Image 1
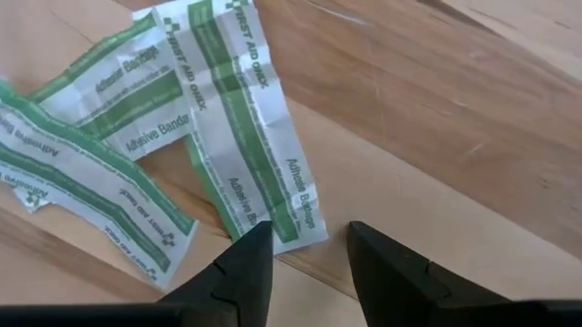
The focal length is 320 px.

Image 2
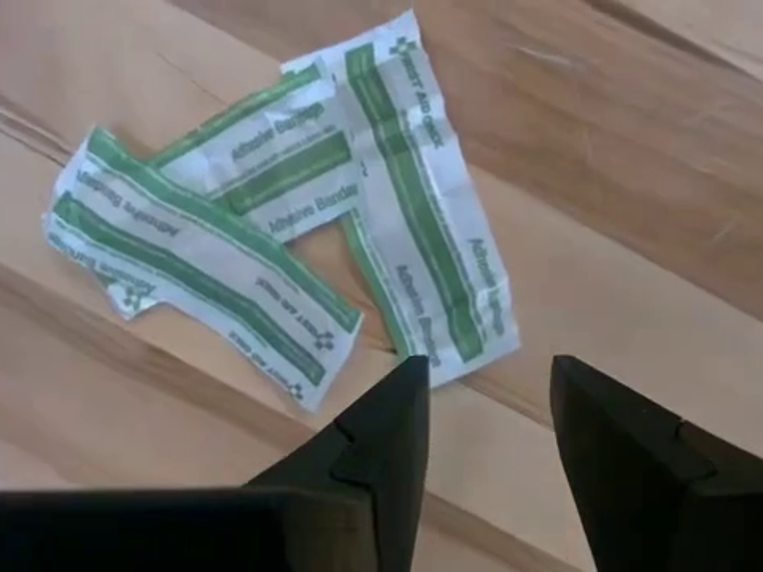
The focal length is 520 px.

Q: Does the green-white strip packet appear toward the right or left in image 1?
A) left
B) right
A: A
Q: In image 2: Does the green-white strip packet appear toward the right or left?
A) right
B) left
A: B
